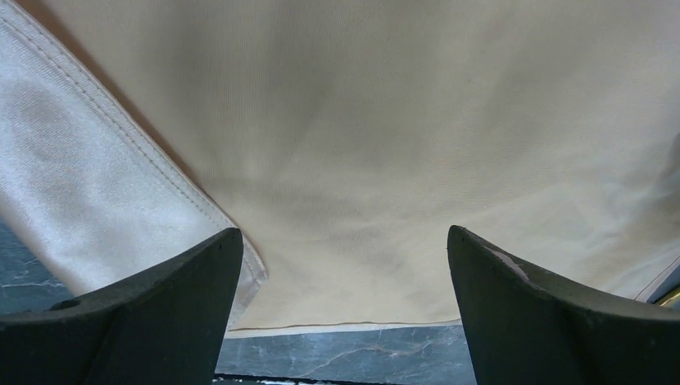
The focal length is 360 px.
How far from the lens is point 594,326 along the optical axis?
6.0 cm

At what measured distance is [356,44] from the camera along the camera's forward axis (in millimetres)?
133

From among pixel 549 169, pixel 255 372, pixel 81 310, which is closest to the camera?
pixel 81 310

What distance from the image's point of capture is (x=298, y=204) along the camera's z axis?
17.2cm

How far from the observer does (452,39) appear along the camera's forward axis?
0.138 m

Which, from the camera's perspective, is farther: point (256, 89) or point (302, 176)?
point (302, 176)

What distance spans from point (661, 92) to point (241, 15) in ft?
0.655

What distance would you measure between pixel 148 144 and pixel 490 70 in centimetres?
14.3

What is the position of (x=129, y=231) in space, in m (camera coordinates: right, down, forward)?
(-0.096, 0.018, 0.164)

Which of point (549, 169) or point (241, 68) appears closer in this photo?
point (241, 68)

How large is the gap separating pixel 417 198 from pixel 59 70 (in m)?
0.155

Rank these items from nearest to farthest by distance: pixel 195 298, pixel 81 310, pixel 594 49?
pixel 81 310
pixel 195 298
pixel 594 49

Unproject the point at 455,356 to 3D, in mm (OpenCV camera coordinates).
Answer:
(98, 139, 298)

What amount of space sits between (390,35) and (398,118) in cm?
3.5

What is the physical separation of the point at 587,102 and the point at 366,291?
15.7 cm

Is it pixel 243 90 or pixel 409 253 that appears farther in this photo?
pixel 409 253

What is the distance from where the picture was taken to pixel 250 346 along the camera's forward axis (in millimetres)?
234

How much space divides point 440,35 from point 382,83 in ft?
0.093

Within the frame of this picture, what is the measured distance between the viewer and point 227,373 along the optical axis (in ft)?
0.814

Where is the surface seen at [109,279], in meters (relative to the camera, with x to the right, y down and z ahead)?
(-0.115, 0.043, 0.178)

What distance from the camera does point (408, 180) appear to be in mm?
176

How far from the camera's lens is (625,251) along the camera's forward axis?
0.823 ft

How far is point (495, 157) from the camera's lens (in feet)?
0.582
